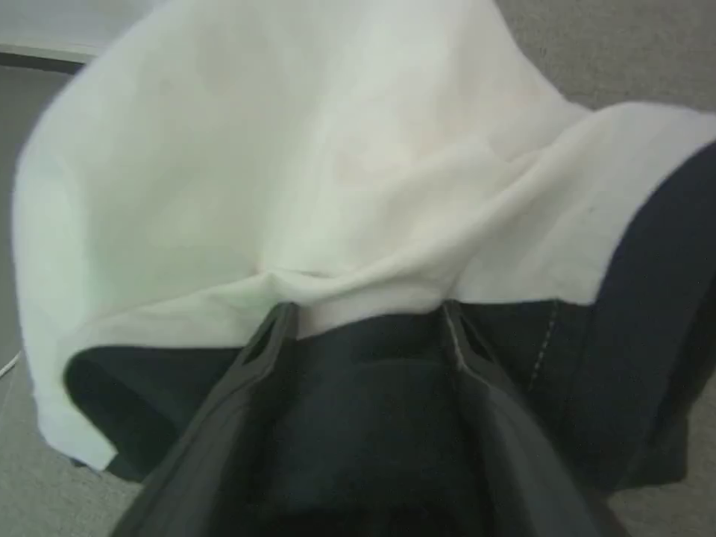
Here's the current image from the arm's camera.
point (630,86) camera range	163 mm.
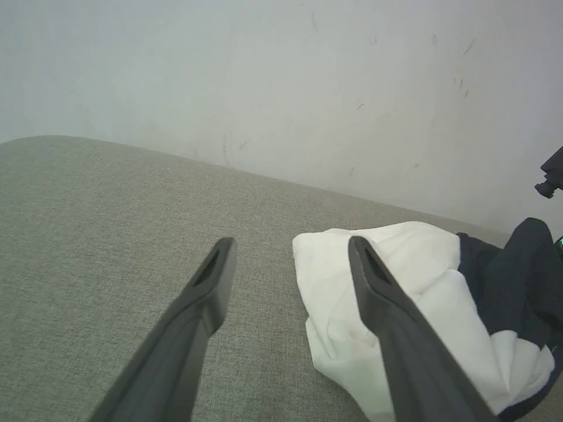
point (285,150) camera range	587 mm.
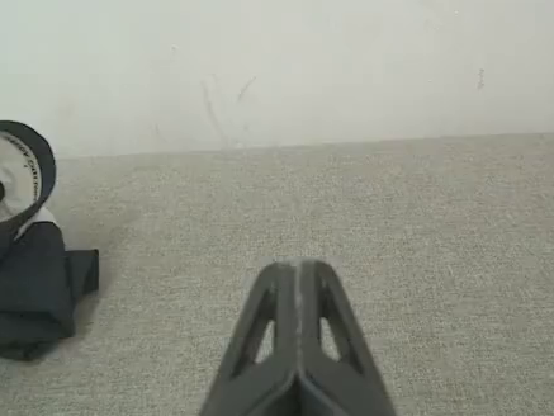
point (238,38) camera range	582 mm.
